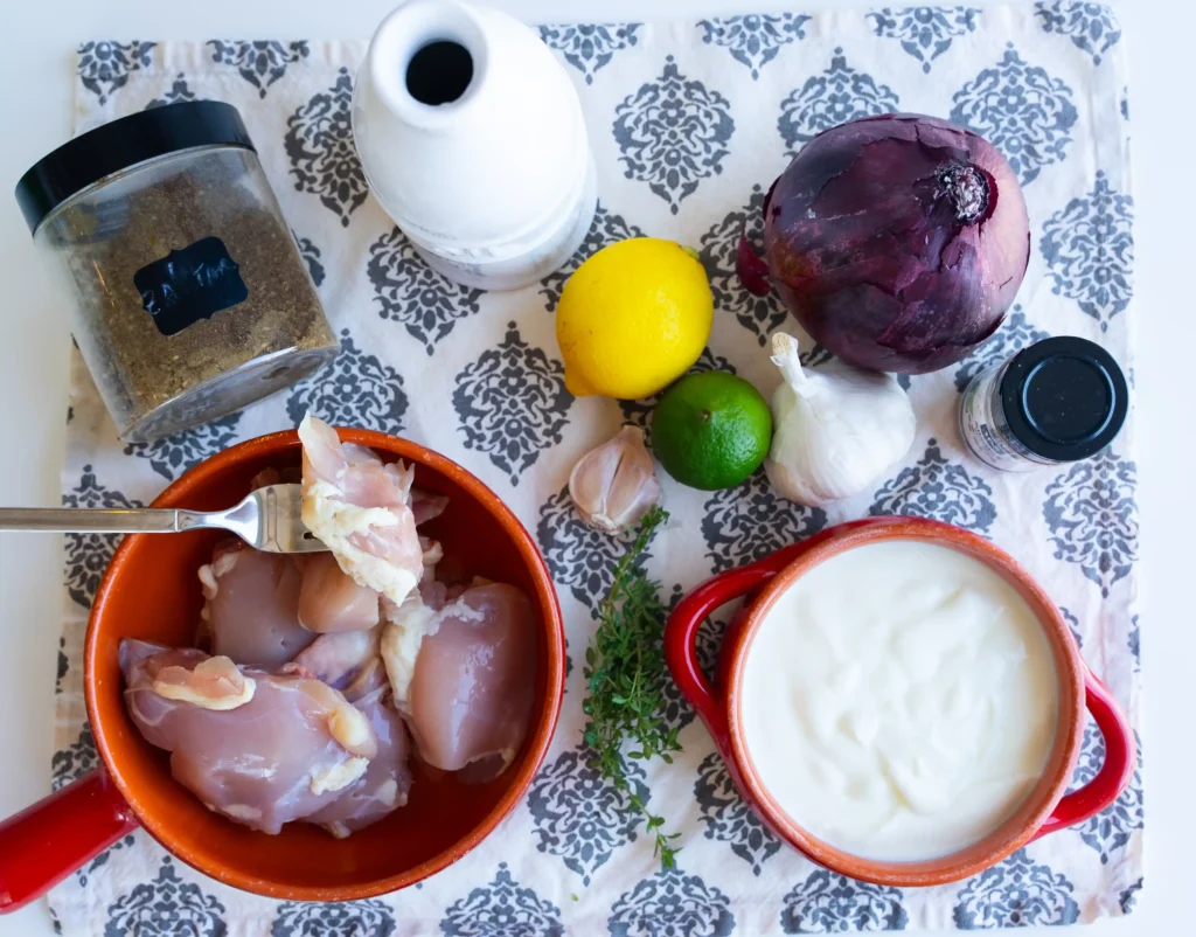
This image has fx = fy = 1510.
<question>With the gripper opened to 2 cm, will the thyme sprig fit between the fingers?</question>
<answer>no</answer>
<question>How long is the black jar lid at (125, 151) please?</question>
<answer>It's about 9.4 cm long.</answer>
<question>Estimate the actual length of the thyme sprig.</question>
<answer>It comes to about 15.4 cm.</answer>
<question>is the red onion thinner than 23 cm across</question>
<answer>yes</answer>
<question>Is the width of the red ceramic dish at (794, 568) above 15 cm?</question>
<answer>yes</answer>
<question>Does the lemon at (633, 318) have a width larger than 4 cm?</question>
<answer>yes</answer>
